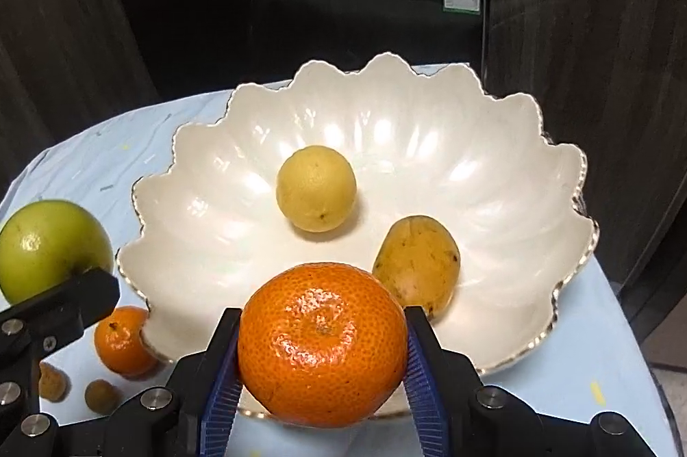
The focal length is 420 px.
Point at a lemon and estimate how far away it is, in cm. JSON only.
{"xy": [316, 189], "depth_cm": 25.7}
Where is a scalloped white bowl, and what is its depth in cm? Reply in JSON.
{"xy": [453, 120], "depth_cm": 30.7}
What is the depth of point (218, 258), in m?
0.284
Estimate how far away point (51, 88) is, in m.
0.581
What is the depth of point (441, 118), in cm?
31.3
